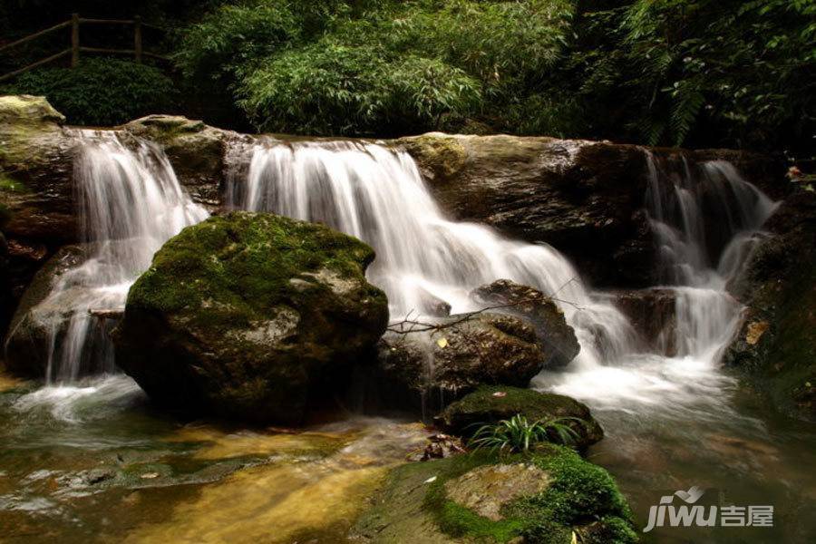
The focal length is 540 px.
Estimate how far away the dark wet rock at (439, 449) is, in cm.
357.8
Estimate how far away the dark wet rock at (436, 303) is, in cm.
585.9
